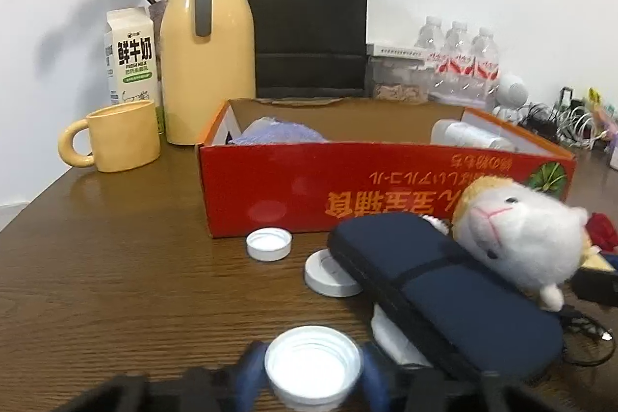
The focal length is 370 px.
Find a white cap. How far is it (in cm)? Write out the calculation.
Position in the image: (314, 370)
Edge pixels: (264, 365), (361, 373)
Apparent span = sqrt((361 - 264)^2 + (373 - 365)^2) = 97 px
Physical span ≈ 3.5 cm
Depth = focal length * physical span / apparent span = 370 * 3.5 / 97 = 13.4 cm
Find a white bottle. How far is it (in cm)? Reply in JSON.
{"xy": [468, 135], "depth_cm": 32.2}
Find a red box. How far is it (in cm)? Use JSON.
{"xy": [316, 189], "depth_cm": 25.2}
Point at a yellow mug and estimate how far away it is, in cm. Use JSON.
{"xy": [120, 137], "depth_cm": 38.7}
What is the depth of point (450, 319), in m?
0.145
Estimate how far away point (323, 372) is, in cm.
12.6
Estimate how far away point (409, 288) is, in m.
0.162
